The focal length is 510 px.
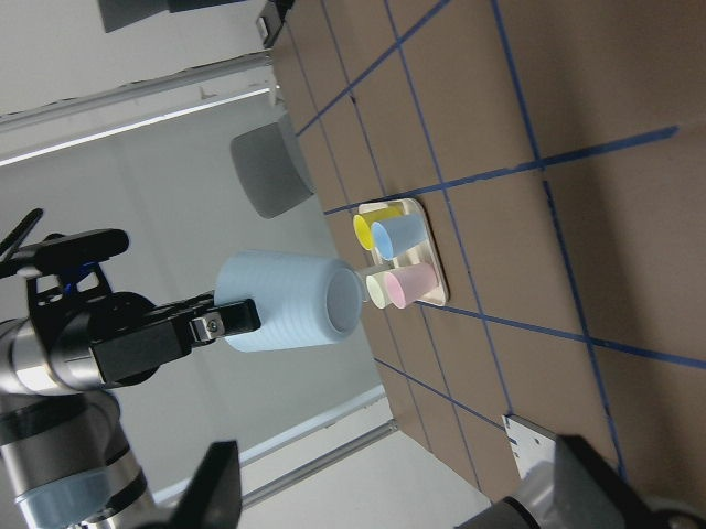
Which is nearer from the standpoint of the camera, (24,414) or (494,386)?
(24,414)

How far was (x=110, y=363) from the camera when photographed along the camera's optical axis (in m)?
0.32

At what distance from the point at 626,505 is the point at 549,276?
24.43 inches

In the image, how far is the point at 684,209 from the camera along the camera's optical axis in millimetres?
479

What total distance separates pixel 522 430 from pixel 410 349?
42.3 centimetres

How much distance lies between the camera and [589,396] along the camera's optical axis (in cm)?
70.7

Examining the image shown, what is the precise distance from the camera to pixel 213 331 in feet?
1.03

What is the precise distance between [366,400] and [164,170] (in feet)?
4.04

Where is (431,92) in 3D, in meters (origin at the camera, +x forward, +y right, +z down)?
(0.785, 0.117, -0.264)

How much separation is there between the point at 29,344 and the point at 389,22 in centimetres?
68.9

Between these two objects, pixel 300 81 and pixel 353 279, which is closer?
pixel 353 279

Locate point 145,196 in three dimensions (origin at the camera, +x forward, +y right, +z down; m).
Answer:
(2.006, -0.822, -0.266)

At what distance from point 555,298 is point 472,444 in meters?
0.56

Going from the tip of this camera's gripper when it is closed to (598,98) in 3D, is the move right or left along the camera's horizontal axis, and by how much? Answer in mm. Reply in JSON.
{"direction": "right", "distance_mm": 235}

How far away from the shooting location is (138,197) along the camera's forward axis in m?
2.00

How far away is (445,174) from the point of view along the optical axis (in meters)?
0.84

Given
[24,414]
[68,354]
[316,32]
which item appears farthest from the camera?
[316,32]

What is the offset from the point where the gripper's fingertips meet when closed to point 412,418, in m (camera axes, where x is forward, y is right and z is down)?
(1.314, 0.151, 0.384)

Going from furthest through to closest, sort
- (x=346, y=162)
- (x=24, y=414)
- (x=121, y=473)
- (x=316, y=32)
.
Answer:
(x=346, y=162), (x=316, y=32), (x=121, y=473), (x=24, y=414)

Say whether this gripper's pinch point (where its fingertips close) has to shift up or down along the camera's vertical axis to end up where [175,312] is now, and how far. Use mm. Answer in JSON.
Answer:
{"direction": "up", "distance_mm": 27}

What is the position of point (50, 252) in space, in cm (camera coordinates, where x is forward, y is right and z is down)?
(38.2, -22.7, -0.9)

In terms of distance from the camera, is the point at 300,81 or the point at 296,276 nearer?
the point at 296,276

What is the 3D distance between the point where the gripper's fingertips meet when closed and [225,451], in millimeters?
52

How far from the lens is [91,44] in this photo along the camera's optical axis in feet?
6.80

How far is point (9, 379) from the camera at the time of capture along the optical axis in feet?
1.39

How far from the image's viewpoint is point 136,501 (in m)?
0.53

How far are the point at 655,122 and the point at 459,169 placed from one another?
0.34 metres
